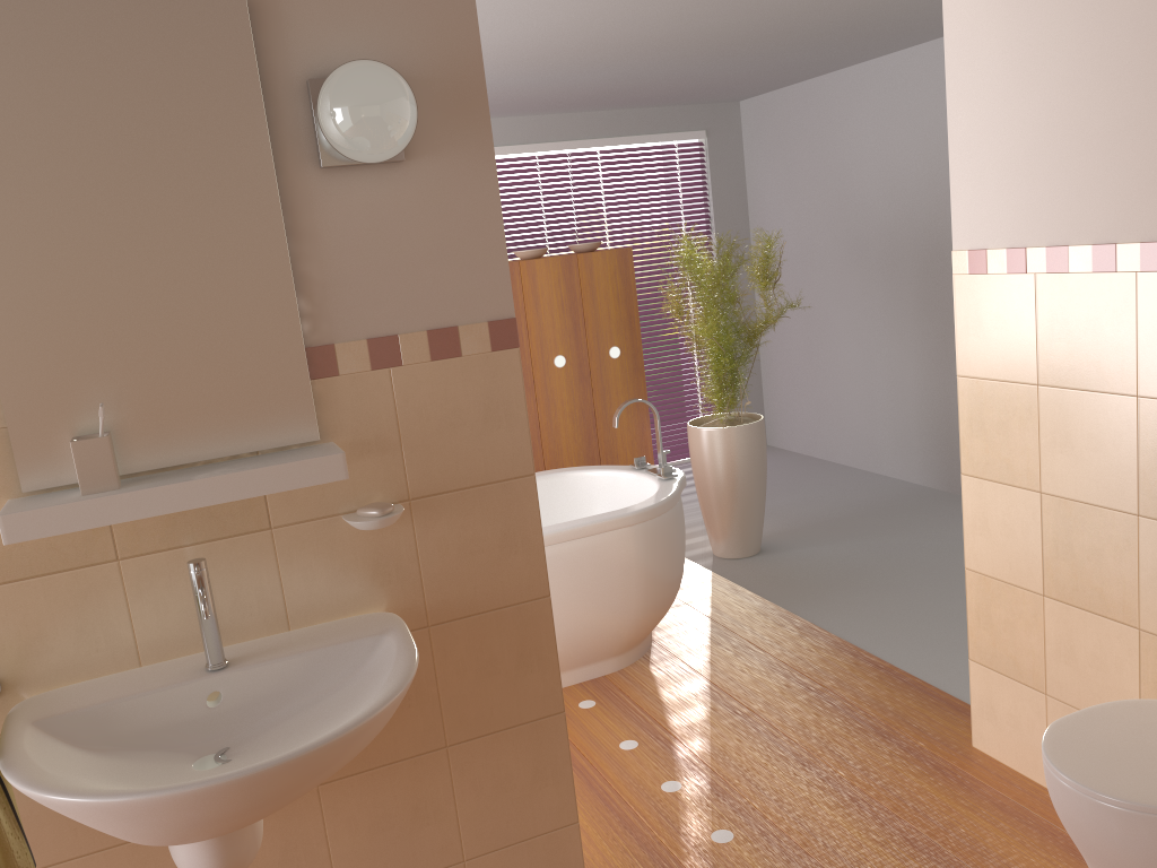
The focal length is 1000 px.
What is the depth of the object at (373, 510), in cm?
191.9
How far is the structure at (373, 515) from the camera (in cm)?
192.2
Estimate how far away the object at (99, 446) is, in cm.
168.8
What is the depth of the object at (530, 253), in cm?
462.9
